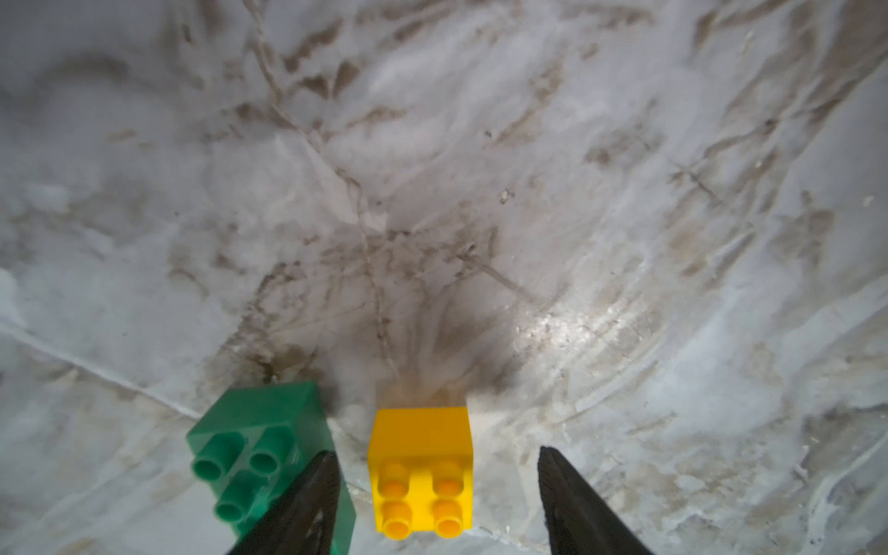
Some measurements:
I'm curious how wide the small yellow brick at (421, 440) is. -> The small yellow brick at (421, 440): about 3.1 cm.
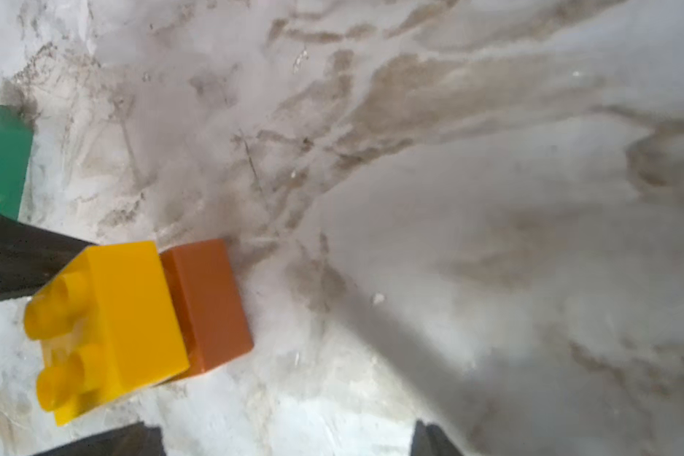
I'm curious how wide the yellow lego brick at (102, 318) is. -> The yellow lego brick at (102, 318): about 3.4 cm.
